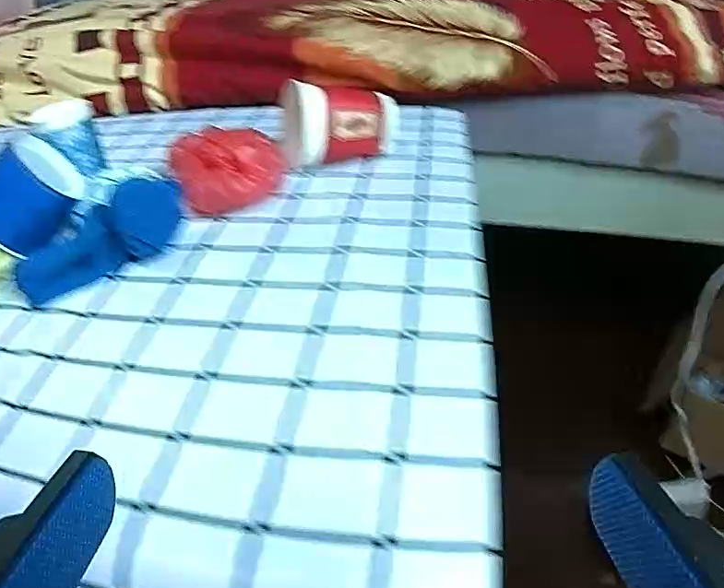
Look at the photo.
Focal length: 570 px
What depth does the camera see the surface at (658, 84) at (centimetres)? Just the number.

57.6

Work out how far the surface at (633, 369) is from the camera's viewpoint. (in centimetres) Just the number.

87.4

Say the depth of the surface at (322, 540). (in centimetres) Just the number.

18.4

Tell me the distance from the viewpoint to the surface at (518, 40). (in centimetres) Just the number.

58.5

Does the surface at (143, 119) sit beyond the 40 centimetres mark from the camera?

Yes

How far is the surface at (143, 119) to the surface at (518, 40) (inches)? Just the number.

17.6

